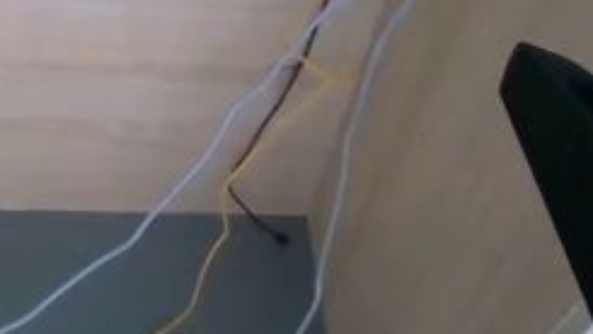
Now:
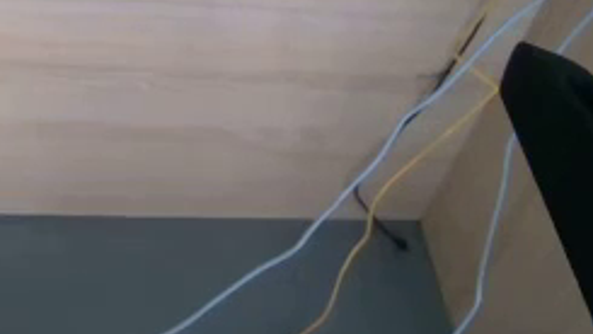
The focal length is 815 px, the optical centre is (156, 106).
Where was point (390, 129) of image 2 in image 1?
[255, 123]
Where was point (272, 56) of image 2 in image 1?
[117, 48]
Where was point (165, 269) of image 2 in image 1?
[37, 262]
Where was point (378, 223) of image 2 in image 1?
[252, 218]
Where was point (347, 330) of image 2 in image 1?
[213, 325]
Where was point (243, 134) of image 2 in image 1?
[105, 126]
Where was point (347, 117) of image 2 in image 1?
[208, 110]
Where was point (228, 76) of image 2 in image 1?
[77, 67]
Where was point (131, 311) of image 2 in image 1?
out of view
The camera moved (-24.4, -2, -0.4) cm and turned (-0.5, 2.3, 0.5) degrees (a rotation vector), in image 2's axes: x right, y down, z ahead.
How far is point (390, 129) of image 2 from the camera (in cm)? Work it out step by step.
In image 1: (255, 123)
Lens distortion: small
Without the rotation = (255, 123) rotated by (0.5, -2.3, -0.5) degrees = (222, 115)
Parallax in x = 222 - 390 = -168 px
Pixels from centre = 222 - 156 = 66 px
Depth = (focal length * move right - pixels from centre * move ahead) / parallax = (815 * (-24.4) - 66 * (-0.4)) / (-168) = (-19886 - (-26.4)) / (-168) = -19859.6 / (-168) = 118.2 cm
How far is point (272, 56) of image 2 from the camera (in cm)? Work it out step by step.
In image 1: (117, 48)
Lens distortion: small
Without the rotation = (117, 48) rotated by (0.5, -2.3, -0.5) degrees = (84, 41)
Parallax in x = 84 - 272 = -188 px
Pixels from centre = 84 - 156 = -72 px
Depth = (focal length * move right - pixels from centre * move ahead) / parallax = (815 * (-24.4) - (-72) * (-0.4)) / (-188) = (-19886 - 28.8) / (-188) = -19914.8 / (-188) = 105.9 cm
